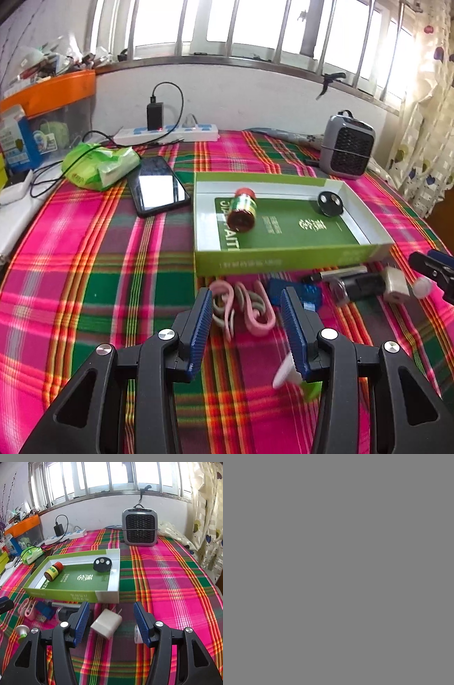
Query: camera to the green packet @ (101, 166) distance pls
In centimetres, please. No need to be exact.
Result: 27
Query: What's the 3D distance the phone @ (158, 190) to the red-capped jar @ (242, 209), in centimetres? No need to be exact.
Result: 13
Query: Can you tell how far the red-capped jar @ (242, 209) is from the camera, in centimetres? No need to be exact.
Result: 23
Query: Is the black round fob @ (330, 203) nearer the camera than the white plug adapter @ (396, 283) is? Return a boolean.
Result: False
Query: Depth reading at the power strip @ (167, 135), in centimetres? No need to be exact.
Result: 46
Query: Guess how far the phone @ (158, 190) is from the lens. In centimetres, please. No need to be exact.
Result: 29
